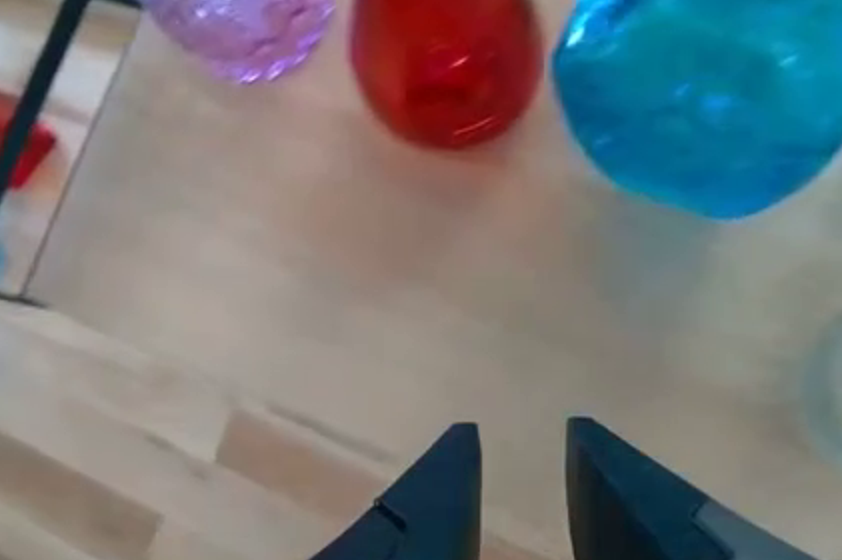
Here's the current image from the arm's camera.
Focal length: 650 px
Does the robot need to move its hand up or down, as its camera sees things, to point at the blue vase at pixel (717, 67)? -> up
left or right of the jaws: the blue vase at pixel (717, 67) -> right
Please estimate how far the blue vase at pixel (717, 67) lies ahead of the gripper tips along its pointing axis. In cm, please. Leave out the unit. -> 5.1
